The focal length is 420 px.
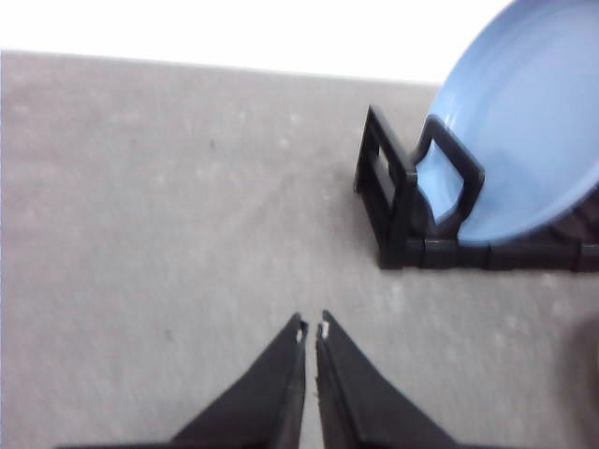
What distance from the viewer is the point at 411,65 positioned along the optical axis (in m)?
0.700

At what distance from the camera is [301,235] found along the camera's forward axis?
1.105 ft

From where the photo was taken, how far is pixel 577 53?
0.292 metres

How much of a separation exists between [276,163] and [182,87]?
24.1cm

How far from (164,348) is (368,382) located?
18.1cm

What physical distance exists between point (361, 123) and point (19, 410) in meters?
0.456

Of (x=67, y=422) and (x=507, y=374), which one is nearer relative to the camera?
(x=67, y=422)

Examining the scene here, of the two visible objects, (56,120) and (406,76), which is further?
(406,76)

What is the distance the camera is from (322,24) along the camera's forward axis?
653mm

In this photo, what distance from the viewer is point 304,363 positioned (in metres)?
0.104

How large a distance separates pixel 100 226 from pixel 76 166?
103 mm

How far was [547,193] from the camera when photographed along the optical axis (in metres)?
0.281

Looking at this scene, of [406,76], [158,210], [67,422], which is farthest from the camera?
[406,76]

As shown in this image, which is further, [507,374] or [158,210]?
[158,210]

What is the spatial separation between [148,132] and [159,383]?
1.033ft

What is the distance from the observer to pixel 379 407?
78 millimetres

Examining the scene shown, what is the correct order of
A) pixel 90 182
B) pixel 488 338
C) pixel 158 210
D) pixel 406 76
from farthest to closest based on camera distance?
pixel 406 76 > pixel 90 182 > pixel 158 210 > pixel 488 338

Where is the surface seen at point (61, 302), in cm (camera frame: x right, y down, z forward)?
(-15.0, 4.7, 25.7)

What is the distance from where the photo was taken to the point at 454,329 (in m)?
0.272

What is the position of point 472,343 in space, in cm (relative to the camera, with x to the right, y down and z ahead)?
(9.9, 7.4, 26.4)

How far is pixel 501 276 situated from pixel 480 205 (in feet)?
0.186

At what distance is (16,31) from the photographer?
0.625 meters

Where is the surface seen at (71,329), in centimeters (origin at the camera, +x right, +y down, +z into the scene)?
(-13.5, 6.0, 24.1)
